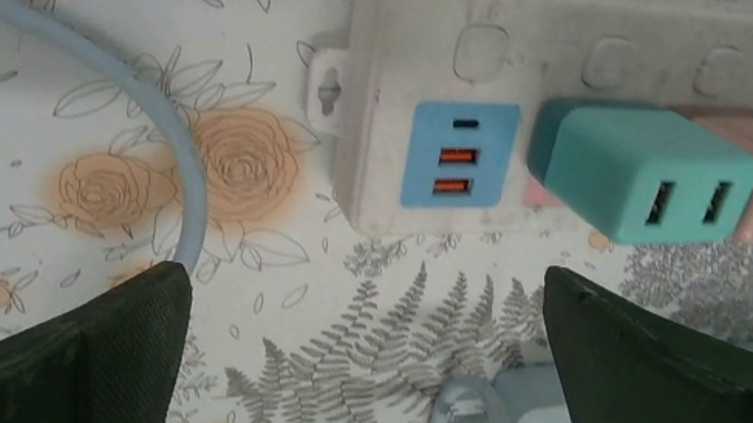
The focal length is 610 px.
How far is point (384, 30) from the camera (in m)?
0.16
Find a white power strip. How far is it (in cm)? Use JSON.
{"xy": [435, 37], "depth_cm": 16.3}
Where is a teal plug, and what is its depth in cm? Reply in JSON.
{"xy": [645, 175], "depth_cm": 14.5}
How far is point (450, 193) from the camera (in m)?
0.19
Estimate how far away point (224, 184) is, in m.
0.20
